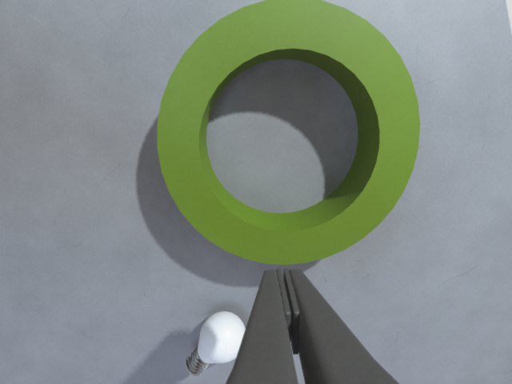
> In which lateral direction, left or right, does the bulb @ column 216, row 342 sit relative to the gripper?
Left
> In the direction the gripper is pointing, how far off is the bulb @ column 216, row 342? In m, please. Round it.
0.04m
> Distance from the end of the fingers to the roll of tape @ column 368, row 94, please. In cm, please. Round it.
8cm
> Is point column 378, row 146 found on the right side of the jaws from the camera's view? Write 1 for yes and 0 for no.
1
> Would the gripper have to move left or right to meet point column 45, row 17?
Left
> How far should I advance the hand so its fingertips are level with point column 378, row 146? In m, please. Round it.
0.04m
